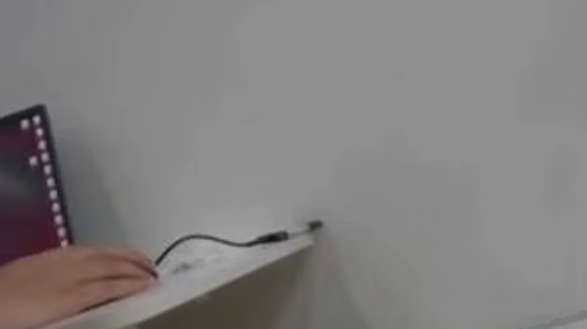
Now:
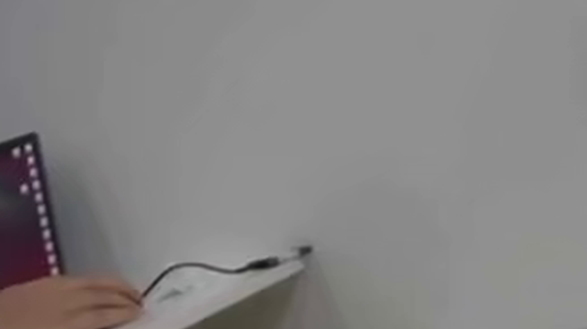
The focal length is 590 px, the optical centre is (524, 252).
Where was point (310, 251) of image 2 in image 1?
[320, 226]
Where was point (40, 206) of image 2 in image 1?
[49, 178]
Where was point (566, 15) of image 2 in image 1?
out of view
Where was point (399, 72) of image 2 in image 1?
[410, 43]
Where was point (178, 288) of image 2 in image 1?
[187, 262]
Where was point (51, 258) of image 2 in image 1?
[60, 230]
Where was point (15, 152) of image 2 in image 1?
[23, 124]
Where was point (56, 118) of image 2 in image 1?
[64, 90]
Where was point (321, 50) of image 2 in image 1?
[330, 20]
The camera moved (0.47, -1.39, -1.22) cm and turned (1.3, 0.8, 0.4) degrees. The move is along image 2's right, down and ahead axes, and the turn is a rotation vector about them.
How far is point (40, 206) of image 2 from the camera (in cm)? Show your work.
In image 1: (49, 178)
Lens distortion: too large to triangulate
Depth: about 76.6 cm
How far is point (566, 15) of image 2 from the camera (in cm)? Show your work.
In image 1: out of view, so can't triangulate
Depth: about 71.1 cm
